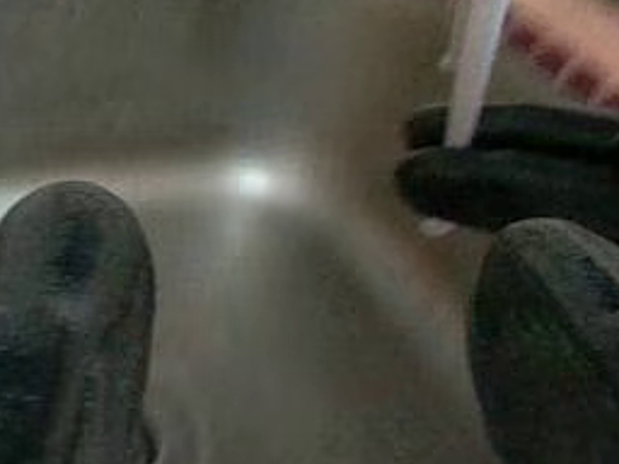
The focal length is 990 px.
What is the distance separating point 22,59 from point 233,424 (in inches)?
7.54

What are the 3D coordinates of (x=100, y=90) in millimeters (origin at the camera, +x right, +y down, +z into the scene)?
(-103, -69, 470)

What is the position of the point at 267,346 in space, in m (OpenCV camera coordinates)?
(-0.022, 0.056, 0.481)

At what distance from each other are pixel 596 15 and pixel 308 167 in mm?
167

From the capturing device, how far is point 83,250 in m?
0.093

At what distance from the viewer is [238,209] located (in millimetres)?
537

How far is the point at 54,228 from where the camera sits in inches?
3.83

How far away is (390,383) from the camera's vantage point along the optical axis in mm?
486

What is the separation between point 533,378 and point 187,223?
44.0 centimetres

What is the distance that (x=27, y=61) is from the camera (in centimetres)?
43.8

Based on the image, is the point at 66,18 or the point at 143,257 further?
the point at 66,18

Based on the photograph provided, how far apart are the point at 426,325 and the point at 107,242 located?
0.414 metres

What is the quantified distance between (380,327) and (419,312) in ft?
0.070

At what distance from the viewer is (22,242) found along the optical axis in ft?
0.313

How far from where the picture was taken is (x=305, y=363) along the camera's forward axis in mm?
481

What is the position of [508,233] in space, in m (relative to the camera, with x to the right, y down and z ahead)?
(0.020, 0.000, 0.102)

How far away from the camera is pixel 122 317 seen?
0.086m

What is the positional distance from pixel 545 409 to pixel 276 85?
438mm

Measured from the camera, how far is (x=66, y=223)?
99mm
